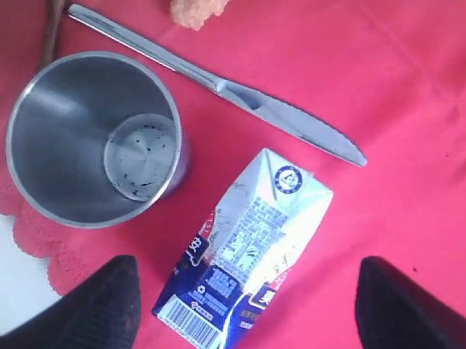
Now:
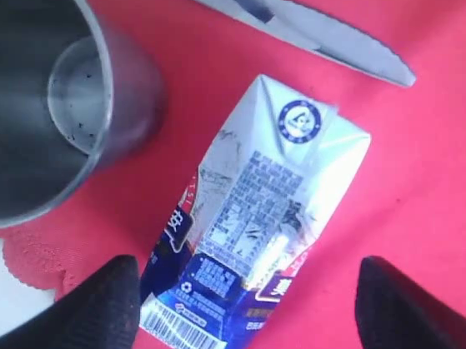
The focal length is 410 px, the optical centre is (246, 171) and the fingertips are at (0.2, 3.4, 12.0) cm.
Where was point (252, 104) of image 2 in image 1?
[258, 166]
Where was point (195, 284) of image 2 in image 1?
[207, 287]
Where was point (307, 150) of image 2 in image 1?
[292, 198]
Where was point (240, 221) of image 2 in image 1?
[243, 243]
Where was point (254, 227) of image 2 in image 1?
[252, 248]
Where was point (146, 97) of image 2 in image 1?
[186, 155]
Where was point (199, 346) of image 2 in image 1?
[205, 335]
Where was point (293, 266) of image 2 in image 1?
[276, 281]
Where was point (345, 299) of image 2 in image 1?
[311, 322]
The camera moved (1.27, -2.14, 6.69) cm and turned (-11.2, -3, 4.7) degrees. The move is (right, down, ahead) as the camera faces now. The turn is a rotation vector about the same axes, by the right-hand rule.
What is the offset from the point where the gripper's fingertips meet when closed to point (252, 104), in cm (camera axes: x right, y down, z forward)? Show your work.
Same point in image 1: (258, 166)
Lens distortion: small
With the camera's turn undone = (258, 166) rotated by (11.2, 3, -4.7) degrees = (276, 83)
Parallax in x = 276 - 252 = 24 px
Pixels from centre = 276 - 246 = 30 px
Depth = (focal length * move right - pixels from centre * move ahead) / parallax = (410 * 1.27 - 30 * 6.69) / 24 = (520.7 - 200.7) / 24 = 320 / 24 = 13.3 cm
Right of the camera = (x - centre x) * depth / focal length = (252 - 246) * 13.3 / 410 = 0.2 cm
Down from the camera = (y - centre y) * depth / focal length = (104 - 171) * 13.3 / 410 = -2.2 cm
From the fingertips = (right, down, depth) - fingertips = (0.2, -2.2, 13.3) - (0.2, 3.4, 12.0) = (0.0, -5.6, 1.3) cm
Is that point where the fingertips would close? no
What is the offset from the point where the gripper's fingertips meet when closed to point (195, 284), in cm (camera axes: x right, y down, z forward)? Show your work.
Same point in image 1: (207, 287)
Lens distortion: small
With the camera's turn undone = (207, 287) rotated by (11.2, 3, -4.7) degrees = (236, 206)
Parallax in y = 206 - 284 = -78 px
Pixels from centre = 206 - 171 = 35 px
Depth = (focal length * move down - pixels from centre * move ahead) / parallax = (410 * (-2.14) - 35 * 6.69) / (-78) = (-877.4 - 234.15) / (-78) = -1111.55 / (-78) = 14.3 cm
Right of the camera = (x - centre x) * depth / focal length = (195 - 246) * 14.3 / 410 = -1.8 cm
Down from the camera = (y - centre y) * depth / focal length = (284 - 171) * 14.3 / 410 = 3.9 cm
From the fingertips = (right, down, depth) - fingertips = (-1.8, 3.9, 14.3) - (0.2, 3.4, 12.0) = (-2.0, 0.5, 2.3) cm
Is that point where the fingertips would close? no
